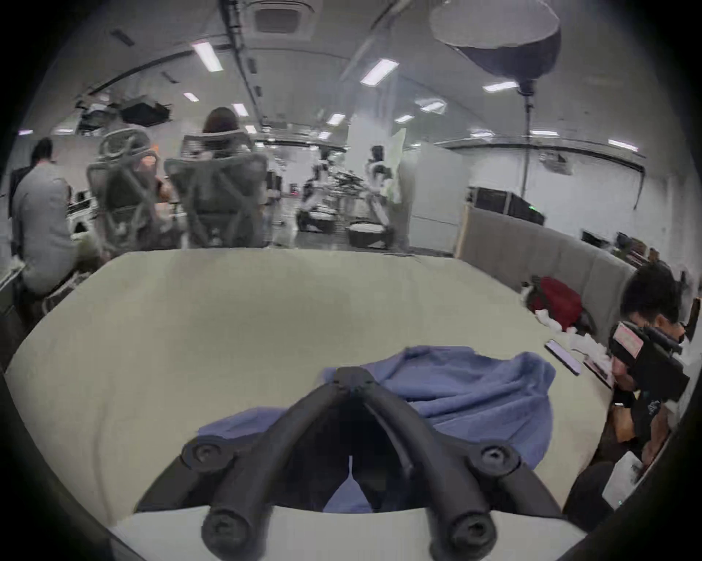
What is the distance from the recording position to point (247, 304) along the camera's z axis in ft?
1.542

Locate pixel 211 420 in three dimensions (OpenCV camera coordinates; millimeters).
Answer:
(-188, 187, 196)

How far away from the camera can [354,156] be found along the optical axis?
5101 millimetres

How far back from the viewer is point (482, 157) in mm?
5521

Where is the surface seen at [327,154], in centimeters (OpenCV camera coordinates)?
(-43.6, -223.4, 321.4)

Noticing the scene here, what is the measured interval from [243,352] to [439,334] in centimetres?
43.3

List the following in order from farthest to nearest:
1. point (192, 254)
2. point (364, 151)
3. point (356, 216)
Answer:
point (364, 151) → point (356, 216) → point (192, 254)

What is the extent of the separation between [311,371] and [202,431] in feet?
0.652

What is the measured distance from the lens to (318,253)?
0.917m

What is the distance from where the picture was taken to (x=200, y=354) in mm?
294

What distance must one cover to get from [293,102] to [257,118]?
136.4cm

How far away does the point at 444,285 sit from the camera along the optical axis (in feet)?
2.550

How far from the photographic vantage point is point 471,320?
54.6 cm

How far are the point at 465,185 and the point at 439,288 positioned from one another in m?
3.106

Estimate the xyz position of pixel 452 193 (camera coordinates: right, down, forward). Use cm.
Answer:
(162.2, -142.7, 293.0)

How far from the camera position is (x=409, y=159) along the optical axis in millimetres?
2999

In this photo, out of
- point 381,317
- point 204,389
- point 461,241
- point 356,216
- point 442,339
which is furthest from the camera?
point 356,216

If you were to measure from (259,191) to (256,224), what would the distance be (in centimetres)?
20.4

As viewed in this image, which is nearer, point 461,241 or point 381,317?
point 381,317

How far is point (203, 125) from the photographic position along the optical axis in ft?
1.912

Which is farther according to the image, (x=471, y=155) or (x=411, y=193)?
(x=471, y=155)

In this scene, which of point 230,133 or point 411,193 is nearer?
point 230,133

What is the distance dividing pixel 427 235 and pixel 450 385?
10.675ft
